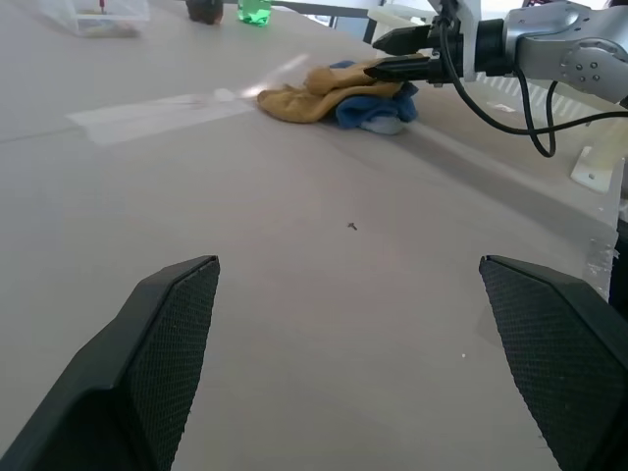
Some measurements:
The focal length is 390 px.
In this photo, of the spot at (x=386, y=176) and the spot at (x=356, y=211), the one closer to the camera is the spot at (x=356, y=211).
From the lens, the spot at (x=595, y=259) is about 33.5 centimeters away.
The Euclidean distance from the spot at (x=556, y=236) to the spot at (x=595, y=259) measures 3.5 centimeters.
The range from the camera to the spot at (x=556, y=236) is 35.3 centimeters.
